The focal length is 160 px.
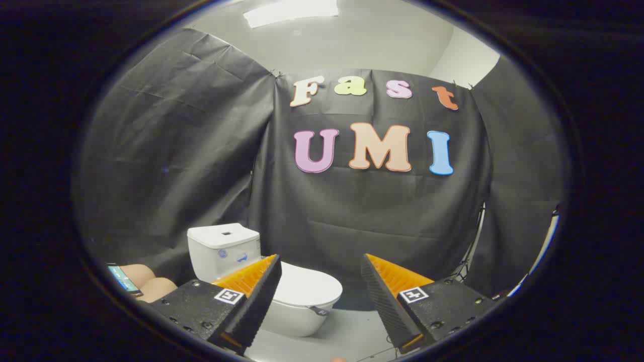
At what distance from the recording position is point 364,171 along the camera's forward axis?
0.840m

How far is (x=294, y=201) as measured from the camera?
2.921 feet

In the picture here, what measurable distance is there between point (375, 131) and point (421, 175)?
15.47 inches

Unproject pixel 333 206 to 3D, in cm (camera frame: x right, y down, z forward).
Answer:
(3.7, 13.1, 82.9)

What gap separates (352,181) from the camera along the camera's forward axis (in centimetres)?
84.0

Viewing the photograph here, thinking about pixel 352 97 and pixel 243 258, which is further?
pixel 352 97

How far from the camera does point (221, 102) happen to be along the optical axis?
29.71 inches

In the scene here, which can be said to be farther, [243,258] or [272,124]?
[272,124]

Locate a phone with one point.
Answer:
(123, 277)

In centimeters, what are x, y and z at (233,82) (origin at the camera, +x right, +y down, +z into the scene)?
(-69.3, -86.9, 80.8)

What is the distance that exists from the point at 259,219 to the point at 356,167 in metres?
0.646

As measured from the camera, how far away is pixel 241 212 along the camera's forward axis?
0.872 metres

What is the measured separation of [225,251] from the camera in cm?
45.9

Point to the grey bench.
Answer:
[352, 332]

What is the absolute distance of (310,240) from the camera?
0.818 m

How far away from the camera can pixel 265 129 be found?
1.044m

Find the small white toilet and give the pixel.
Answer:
[302,287]

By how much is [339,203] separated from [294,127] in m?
0.657

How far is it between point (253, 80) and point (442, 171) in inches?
62.94
